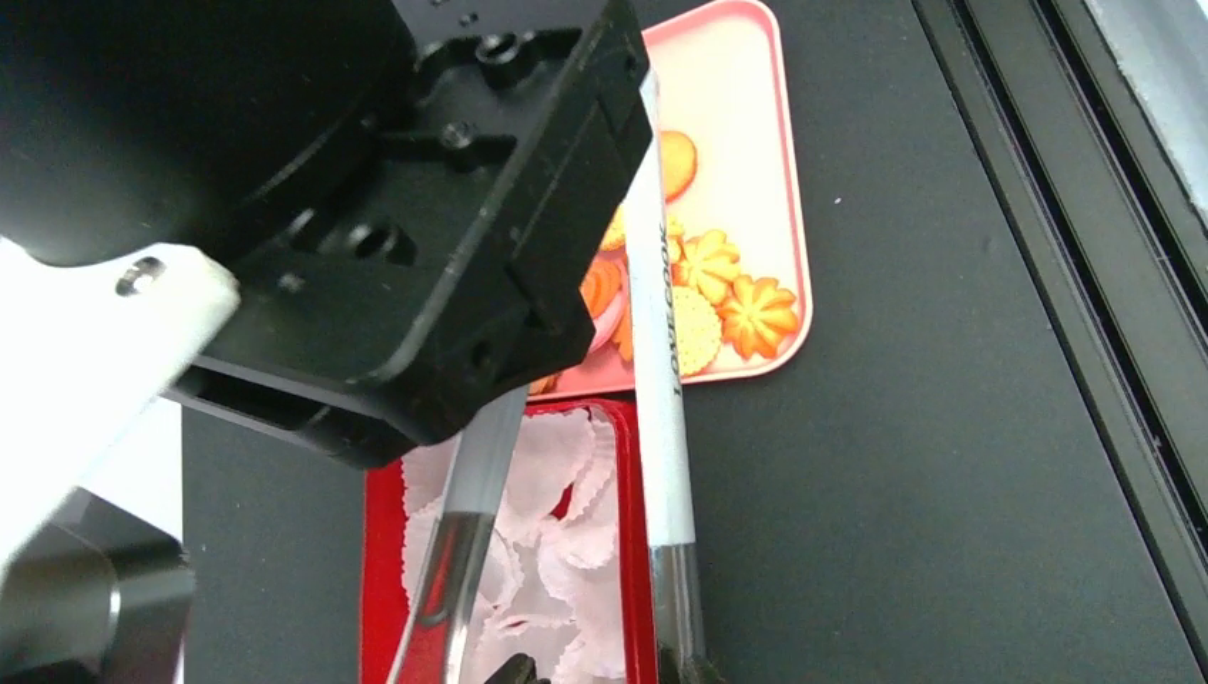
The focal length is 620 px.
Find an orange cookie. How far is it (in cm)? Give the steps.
Location: (761, 321)
Endpoints: (732, 344), (781, 288)
Size in the image = √((781 − 732)² + (344 − 288)²) = 74 px
Real size ≈ 3.8 cm
Depth = focal length × real size ÷ size in the image = 620 × 3.8 ÷ 74 = 31.8 cm
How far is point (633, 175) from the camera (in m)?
0.083
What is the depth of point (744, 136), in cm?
34.6
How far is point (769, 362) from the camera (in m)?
0.312
